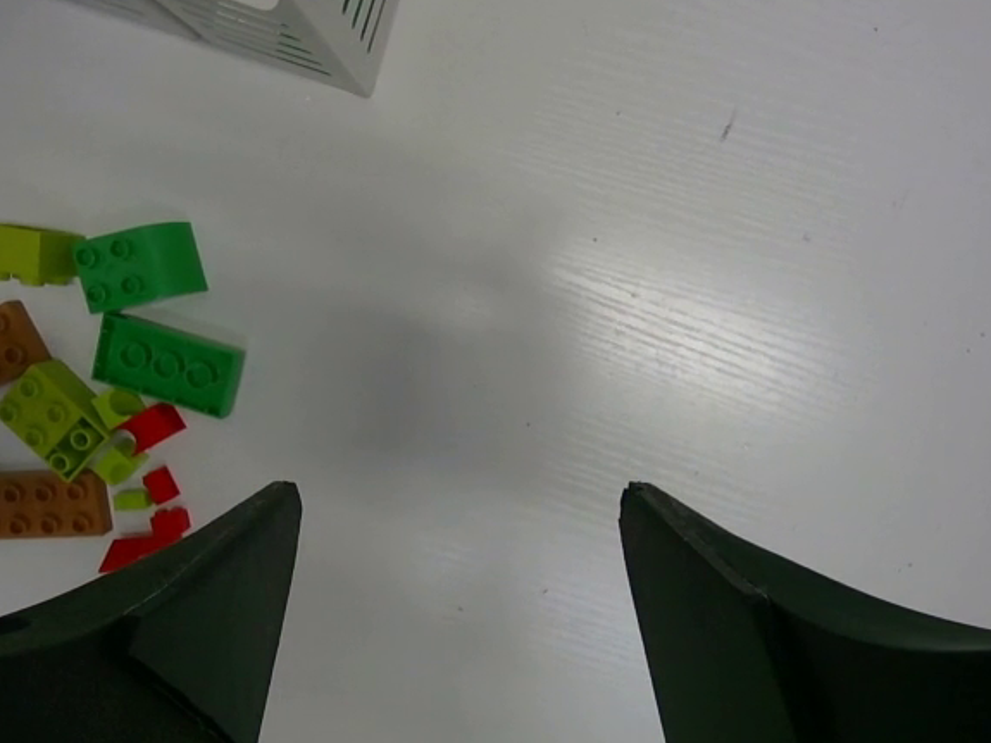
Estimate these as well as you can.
Question: hey which is further back, the white container at (x=317, y=26) or the larger green brick at (x=166, y=362)
A: the larger green brick
B: the white container
Answer: A

Question: Let's figure out how wide the larger green brick at (x=166, y=362) is.
A: 0.057 m
B: 0.033 m
Answer: B

Question: What is the real-world size of the larger green brick at (x=166, y=362) at its longest?
A: 0.067 m
B: 0.145 m
Answer: A

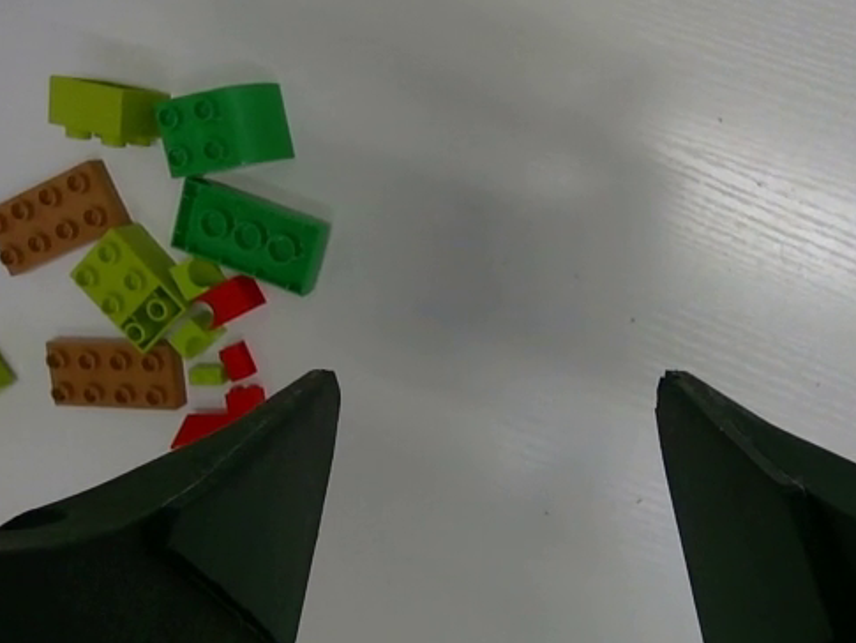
Question: Let's figure out how wide the green brick at (x=219, y=129) is.
A: 0.016 m
B: 0.031 m
C: 0.059 m
D: 0.008 m
Answer: B

Question: What is the real-world size of the green brick at (x=219, y=129) at its longest?
A: 0.023 m
B: 0.050 m
Answer: B

